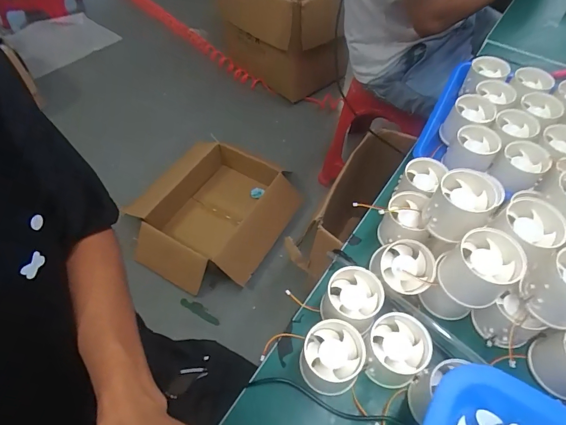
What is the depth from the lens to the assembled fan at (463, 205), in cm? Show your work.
Opposite edges: (485, 173), (438, 238)
Physical size across the view ≈ 7.8 cm
Size in the image = √((485 − 438)² + (238 − 173)²) = 80 px
Focal length ≈ 370 px
Distance = focal length × physical size / size in the image = 370 × 7.8 / 80 = 36.1 cm
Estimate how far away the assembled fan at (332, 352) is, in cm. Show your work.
Opposite edges: (332, 318), (332, 396)
Physical size across the view ≈ 7.0 cm
Size in the image = 396 − 318 = 78 px
Distance = focal length × physical size / size in the image = 370 × 7.0 / 78 = 33.2 cm
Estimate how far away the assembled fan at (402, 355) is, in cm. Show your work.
Opposite edges: (398, 312), (398, 388)
Physical size across the view ≈ 6.9 cm
Size in the image = 388 − 312 = 76 px
Distance = focal length × physical size / size in the image = 370 × 6.9 / 76 = 33.6 cm
